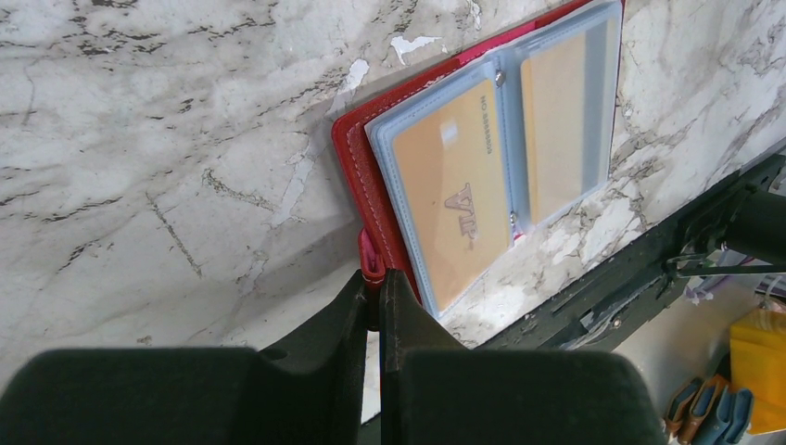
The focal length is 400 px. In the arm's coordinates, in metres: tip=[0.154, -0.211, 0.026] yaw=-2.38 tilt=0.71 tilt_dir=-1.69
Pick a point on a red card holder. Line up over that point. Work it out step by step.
Red card holder: pixel (380, 240)
Spot straight below the gripper: (354, 257)
Gap right in the image: about 0.002 m
Gap up in the image: about 0.015 m
Image right, in the arm's axes = (cos(yaw), sin(yaw)) = (cos(-2.38), sin(-2.38)) = (-0.724, -0.690)
Image up, in the arm's axes = (-sin(yaw), cos(yaw)) = (0.690, -0.724)
Move = gap right * image right + gap up * image up = 0.002 * (-0.724, -0.690) + 0.015 * (0.690, -0.724) = (0.009, -0.012) m
Target = tip + move = (0.154, -0.211) + (0.009, -0.012) = (0.163, -0.223) m
Distance to move = sqrt(0.009^2 + (-0.012)^2) = 0.015 m
Lined up before moving (within 0.02 m)? 0.015 < 0.02, so yes
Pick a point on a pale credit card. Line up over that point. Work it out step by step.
Pale credit card: pixel (446, 148)
Spot straight below the gripper: (354, 257)
Gap right in the image: about 0.028 m
Gap up in the image: about 0.045 m
Image right, in the arm's axes = (cos(yaw), sin(yaw)) = (cos(-2.38), sin(-2.38)) = (-0.724, -0.690)
Image up, in the arm's axes = (-sin(yaw), cos(yaw)) = (0.690, -0.724)
Move = gap right * image right + gap up * image up = 0.028 * (-0.724, -0.690) + 0.045 * (0.690, -0.724) = (0.011, -0.052) m
Target = tip + move = (0.154, -0.211) + (0.011, -0.052) = (0.165, -0.263) m
Distance to move = sqrt(0.011^2 + (-0.052)^2) = 0.053 m
Lined up before moving (within 0.02 m)? 0.053 >= 0.02, so no
